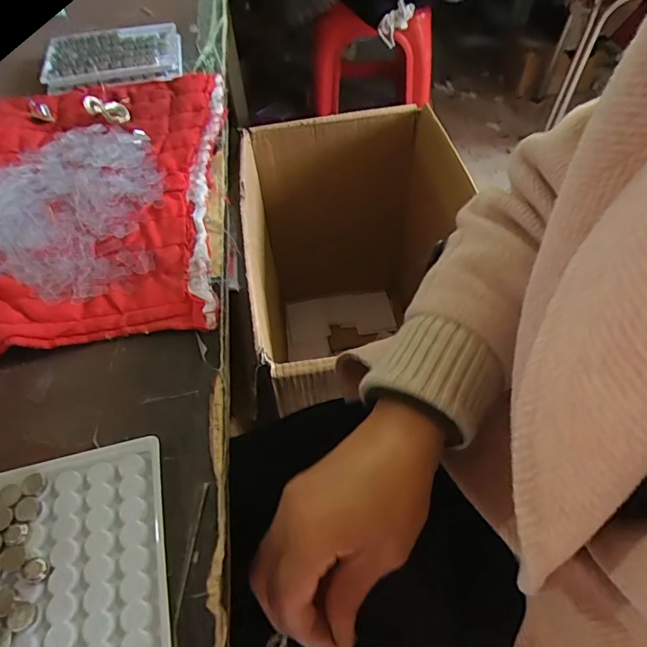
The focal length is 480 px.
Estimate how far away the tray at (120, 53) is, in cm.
49.8
